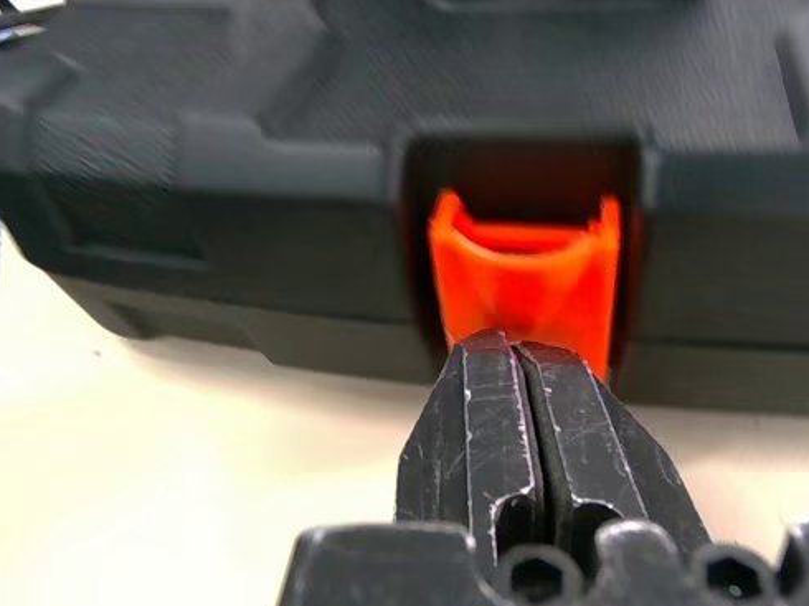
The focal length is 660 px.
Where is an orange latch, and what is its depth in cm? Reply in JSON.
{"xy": [524, 273], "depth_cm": 8.6}
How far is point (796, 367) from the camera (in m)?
0.114
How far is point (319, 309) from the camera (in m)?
0.125
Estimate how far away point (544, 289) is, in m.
0.091
